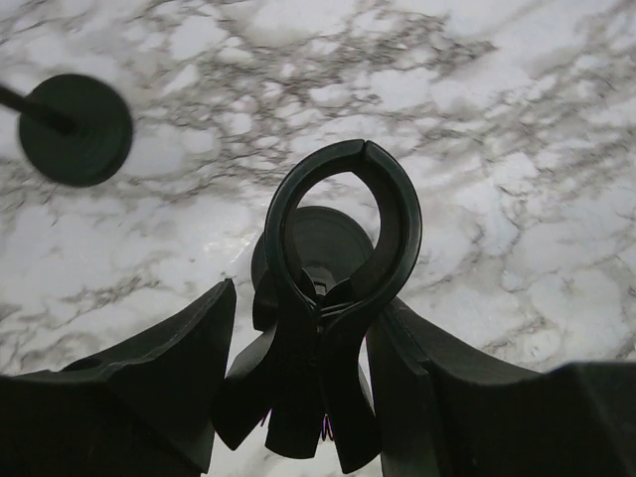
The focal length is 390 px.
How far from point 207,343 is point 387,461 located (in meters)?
0.062

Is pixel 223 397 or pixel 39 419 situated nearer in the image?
pixel 39 419

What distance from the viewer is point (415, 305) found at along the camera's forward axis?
366 mm

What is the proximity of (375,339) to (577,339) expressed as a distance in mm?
326

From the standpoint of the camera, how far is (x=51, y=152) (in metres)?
0.368

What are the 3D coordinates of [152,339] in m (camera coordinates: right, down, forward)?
(-0.039, 0.022, 0.090)

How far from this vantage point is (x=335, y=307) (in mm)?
119

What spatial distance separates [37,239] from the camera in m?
0.382

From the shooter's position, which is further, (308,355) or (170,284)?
(170,284)

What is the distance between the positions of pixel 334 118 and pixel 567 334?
0.299 m

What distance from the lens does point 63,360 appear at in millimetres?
378

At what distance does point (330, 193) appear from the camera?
37.2 centimetres

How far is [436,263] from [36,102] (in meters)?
0.374

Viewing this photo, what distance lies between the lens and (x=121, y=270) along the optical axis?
0.378 metres

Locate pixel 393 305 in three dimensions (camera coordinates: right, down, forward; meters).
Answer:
(0.022, 0.019, 0.118)

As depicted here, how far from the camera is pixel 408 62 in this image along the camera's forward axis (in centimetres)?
37.1

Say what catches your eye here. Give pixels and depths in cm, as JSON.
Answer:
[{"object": "empty clip", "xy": [288, 248], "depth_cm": 11.8}]
